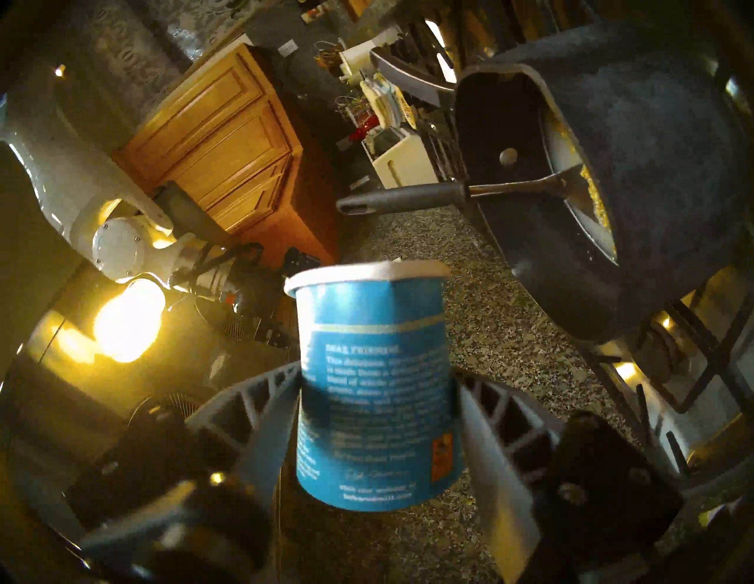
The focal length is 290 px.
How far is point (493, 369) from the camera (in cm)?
52.0
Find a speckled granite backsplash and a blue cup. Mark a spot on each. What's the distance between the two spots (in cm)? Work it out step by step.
Speckled granite backsplash: at (501, 337), depth ≈ 55.3 cm
Blue cup: at (378, 432), depth ≈ 8.6 cm
Difference in the image plane ≈ 25.1 cm
Depth difference = 55.3 - 8.6 = 46.7 cm
Straight-line distance = √(difference in the image plane² + depth difference²) = √(25.1² + 46.7²) = 53.0 cm
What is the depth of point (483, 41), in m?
0.240
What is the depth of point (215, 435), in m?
0.068
